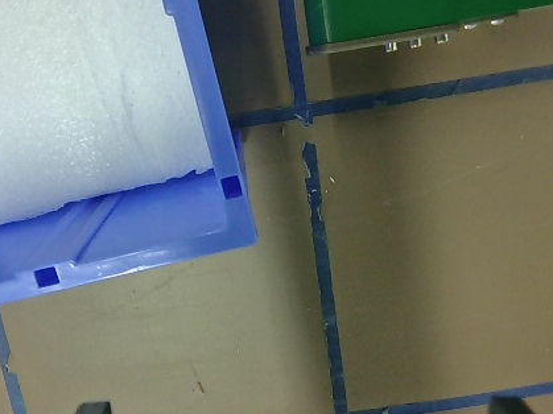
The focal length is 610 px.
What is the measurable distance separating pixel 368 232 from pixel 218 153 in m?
0.19

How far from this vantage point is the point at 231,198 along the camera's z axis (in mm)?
276

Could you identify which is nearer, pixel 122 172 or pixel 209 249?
pixel 209 249

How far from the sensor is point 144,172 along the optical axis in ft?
1.23

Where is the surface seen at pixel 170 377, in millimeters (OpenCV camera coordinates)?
(-78, 126, 452)

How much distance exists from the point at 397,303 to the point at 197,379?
0.16 metres

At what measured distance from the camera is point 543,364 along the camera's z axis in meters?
0.47

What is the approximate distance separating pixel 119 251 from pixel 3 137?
0.14m

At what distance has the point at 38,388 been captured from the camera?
1.467ft

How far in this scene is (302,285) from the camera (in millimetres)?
439

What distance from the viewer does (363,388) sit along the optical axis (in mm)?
465

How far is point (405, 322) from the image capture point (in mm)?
453

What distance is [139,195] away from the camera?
14.69 inches

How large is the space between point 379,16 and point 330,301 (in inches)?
8.09

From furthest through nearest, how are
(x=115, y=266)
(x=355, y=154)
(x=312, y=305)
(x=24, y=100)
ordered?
(x=312, y=305) → (x=355, y=154) → (x=24, y=100) → (x=115, y=266)

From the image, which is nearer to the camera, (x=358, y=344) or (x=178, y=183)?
(x=178, y=183)

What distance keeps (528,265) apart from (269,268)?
0.18 m

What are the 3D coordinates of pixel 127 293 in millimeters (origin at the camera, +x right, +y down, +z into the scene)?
(-106, 61, 431)

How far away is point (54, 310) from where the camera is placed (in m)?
0.43

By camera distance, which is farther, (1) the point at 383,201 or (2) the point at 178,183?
(1) the point at 383,201

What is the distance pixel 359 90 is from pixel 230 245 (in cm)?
17.2

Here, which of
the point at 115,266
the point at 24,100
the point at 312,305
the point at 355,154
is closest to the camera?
the point at 115,266

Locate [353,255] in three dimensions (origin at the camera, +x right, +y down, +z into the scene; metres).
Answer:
(0.054, 0.034, 0.435)
